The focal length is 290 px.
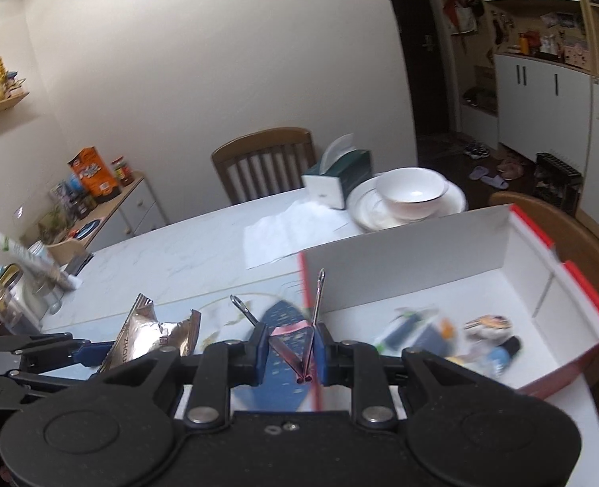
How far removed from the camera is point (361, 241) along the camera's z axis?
0.327 meters

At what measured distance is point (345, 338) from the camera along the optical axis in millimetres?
345

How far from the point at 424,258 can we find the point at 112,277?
66.5 cm

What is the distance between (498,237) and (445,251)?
0.084 metres

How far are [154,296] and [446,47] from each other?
10.344 feet

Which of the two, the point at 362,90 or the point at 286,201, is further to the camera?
the point at 362,90

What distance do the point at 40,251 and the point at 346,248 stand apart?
0.904 m

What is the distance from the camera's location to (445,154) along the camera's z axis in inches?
93.82

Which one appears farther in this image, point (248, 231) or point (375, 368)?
point (248, 231)

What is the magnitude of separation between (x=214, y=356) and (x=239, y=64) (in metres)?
1.267

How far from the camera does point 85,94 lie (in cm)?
99.4

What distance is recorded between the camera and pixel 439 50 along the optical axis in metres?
2.285

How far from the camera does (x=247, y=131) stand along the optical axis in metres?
1.228

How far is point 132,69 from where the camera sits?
987mm

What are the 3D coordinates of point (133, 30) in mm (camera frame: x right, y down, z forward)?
(-700, -940, 884)

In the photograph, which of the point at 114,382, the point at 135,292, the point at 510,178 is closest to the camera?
the point at 114,382

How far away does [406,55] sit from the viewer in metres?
2.331

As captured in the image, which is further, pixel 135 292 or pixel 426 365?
pixel 135 292

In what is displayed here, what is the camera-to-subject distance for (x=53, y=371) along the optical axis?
0.391 meters

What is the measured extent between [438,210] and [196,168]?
1.141 m

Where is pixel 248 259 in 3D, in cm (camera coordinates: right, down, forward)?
(-9.2, 2.9, 52.9)

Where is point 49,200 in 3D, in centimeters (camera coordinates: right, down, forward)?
(-103.5, -19.9, 90.4)

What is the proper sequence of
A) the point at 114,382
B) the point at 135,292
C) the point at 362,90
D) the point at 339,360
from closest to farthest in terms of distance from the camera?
the point at 114,382 < the point at 339,360 < the point at 135,292 < the point at 362,90
